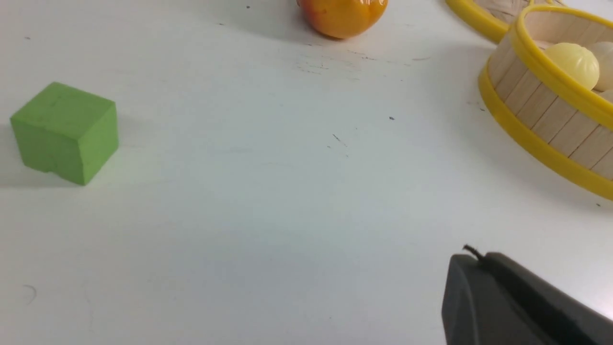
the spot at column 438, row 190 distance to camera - 0.299 m.
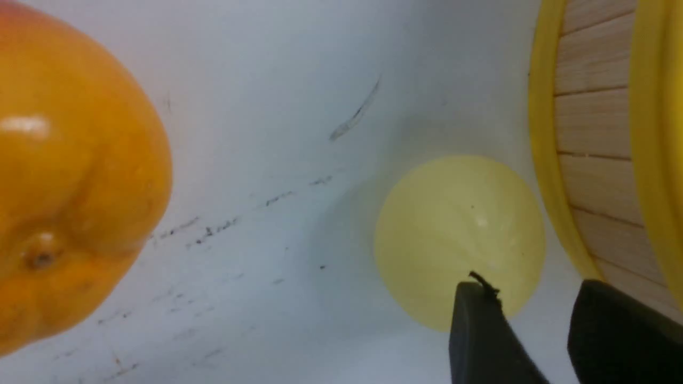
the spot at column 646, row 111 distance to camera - 0.111 m.
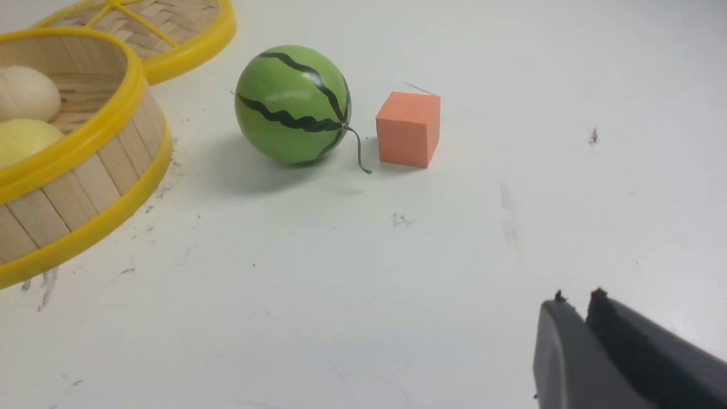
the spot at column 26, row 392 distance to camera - 0.270 m.
